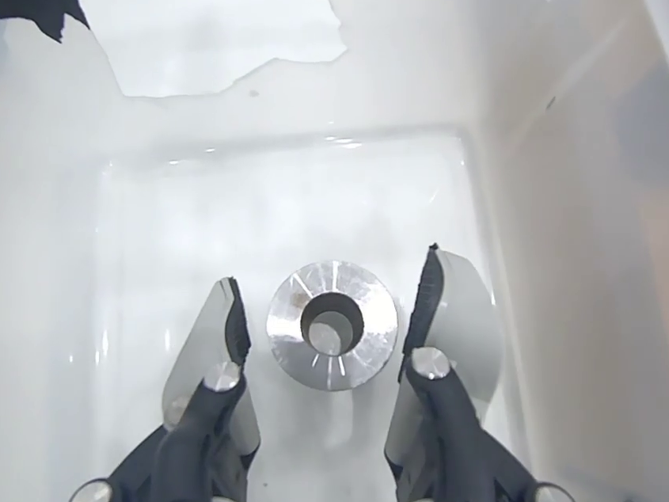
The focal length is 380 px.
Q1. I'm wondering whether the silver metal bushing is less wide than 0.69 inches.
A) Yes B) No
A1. B

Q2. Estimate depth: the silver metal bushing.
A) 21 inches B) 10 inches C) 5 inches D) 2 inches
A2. C

